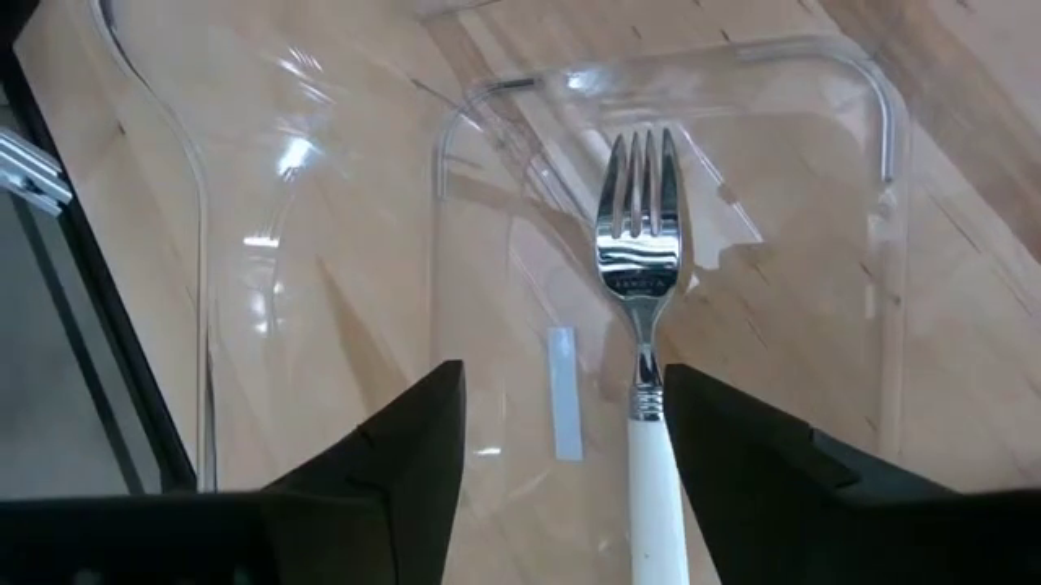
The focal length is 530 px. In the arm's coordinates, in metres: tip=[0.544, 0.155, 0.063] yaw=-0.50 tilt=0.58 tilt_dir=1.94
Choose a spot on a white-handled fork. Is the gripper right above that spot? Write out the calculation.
White-handled fork: pixel (646, 348)
Going straight down, the gripper lands at: (646, 354)
Gap right in the image ≈ 0.000 m
Gap up in the image ≈ 0.001 m
Image right, in the arm's axes = (cos(yaw), sin(yaw)) = (cos(-0.50), sin(-0.50)) = (0.878, -0.479)
Image up, in the arm's axes = (-sin(yaw), cos(yaw)) = (0.479, 0.878)
Move = gap right * image right + gap up * image up = 0.000 * (0.878, -0.479) + 0.001 * (0.479, 0.878) = (0.000, 0.001) m
New position = tip + move = (0.544, 0.155) + (0.000, 0.001) = (0.544, 0.156) m
Length of the move = sqrt(0.000^2 + 0.001^2) = 0.001 m
Lined up (within 0.02 m)? 0.001 < 0.02, so yes
